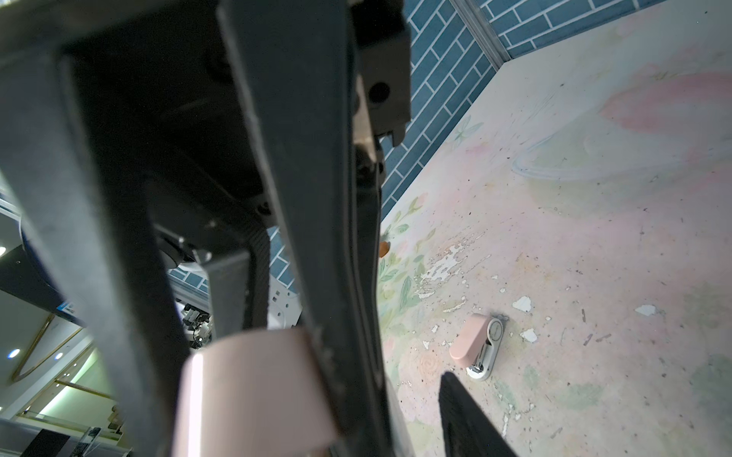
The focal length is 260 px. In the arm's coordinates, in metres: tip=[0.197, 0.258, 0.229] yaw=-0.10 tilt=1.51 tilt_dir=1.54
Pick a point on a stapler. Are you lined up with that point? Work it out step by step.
Stapler: pixel (479, 347)
Going straight down, the gripper lands: below the picture
Gap right in the picture ≈ -0.027 m
Gap up in the picture ≈ 0.124 m
Picture right, in the arm's axes = (cos(yaw), sin(yaw)) = (cos(-0.10), sin(-0.10)) = (0.995, -0.100)
Picture up, in the arm's axes = (-sin(yaw), cos(yaw)) = (0.100, 0.995)
Move = gap right · picture right + gap up · picture up = -0.027 · (0.995, -0.100) + 0.124 · (0.100, 0.995) = (-0.014, 0.126) m
New position = tip + move = (0.197, 0.258) + (-0.014, 0.126) = (0.183, 0.384) m
Distance to move = √((-0.014)² + 0.126²) = 0.127 m
Lined up (within 0.02 m)? 0.127 ≥ 0.02, so no
